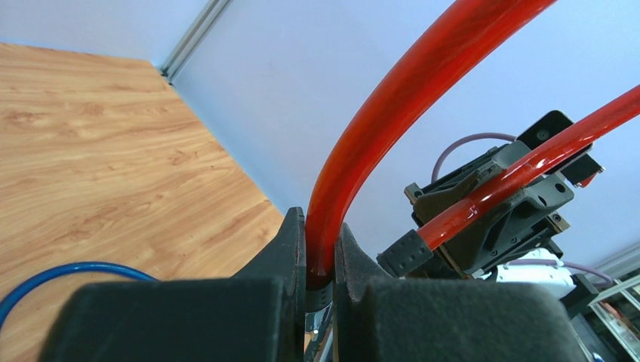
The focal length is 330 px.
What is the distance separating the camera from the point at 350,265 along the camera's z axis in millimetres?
91

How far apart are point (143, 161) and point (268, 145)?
1.083ft

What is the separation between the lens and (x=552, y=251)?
1.466 feet

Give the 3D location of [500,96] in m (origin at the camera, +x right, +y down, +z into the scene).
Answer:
(0.363, -0.182, 0.675)

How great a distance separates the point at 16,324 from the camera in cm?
31.7

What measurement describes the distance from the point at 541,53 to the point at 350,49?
0.385m

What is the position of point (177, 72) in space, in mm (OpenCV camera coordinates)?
(-393, -296, 860)

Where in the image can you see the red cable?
(355,144)

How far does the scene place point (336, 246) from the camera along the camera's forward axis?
0.109 meters

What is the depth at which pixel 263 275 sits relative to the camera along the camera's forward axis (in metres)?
0.084

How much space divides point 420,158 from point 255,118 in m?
0.421

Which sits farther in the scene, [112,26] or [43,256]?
[112,26]

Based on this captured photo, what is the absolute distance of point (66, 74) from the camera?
22.22 inches

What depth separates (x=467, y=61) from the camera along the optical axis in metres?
0.069

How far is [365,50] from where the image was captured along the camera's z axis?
28.62 inches

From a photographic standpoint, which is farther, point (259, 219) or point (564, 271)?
point (259, 219)

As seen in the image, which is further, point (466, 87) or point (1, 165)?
point (466, 87)

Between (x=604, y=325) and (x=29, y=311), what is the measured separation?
3487 mm
